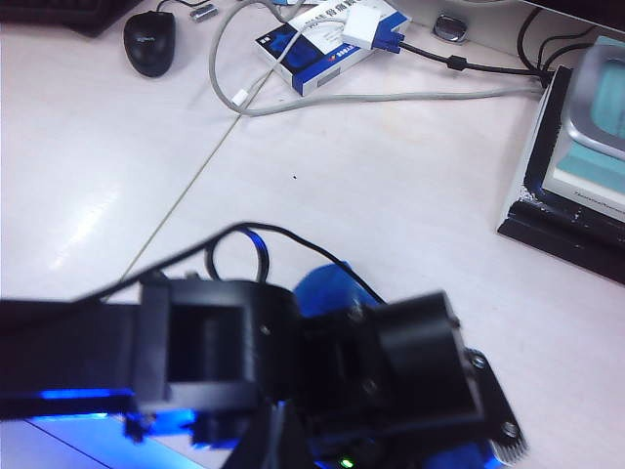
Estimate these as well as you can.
**Between the point at (44, 189) and the blue-and-white box located at (313, 48), what's the distance (meters)?**
0.352 metres

**From where this photo was taken, how far away is the point at (472, 109) (meters)?**
0.555 metres

**Estimate depth: the point at (56, 216). (in meters)**
0.465 metres

**From this vantage point, how far off is the blue-and-white box located at (313, 48) (meters)?**
0.561 metres

**Which is the far one, the point at (318, 353) or the point at (311, 141)?**
the point at (311, 141)

